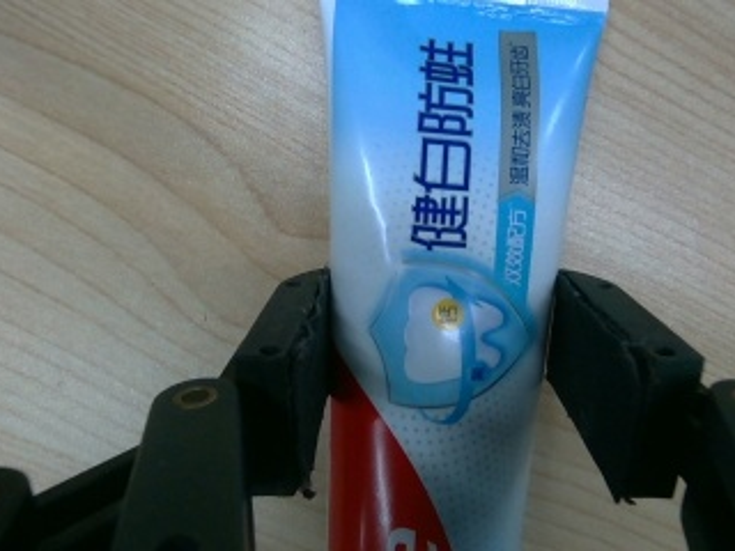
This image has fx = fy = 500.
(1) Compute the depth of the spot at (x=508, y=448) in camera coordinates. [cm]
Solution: Measured from the camera, the spot at (x=508, y=448) is 8.1 cm away.
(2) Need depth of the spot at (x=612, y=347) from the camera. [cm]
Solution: Relative to the camera, the spot at (x=612, y=347) sits at a depth of 7.1 cm.
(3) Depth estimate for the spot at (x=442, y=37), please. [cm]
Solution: Looking through the camera, the spot at (x=442, y=37) is about 9.5 cm away.
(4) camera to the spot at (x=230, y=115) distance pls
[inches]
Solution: The distance between the lens and the spot at (x=230, y=115) is 4.4 in.
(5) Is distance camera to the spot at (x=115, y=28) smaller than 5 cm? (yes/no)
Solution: no
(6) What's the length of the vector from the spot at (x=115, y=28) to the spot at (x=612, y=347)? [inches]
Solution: The vector from the spot at (x=115, y=28) to the spot at (x=612, y=347) has a length of 4.7 in.
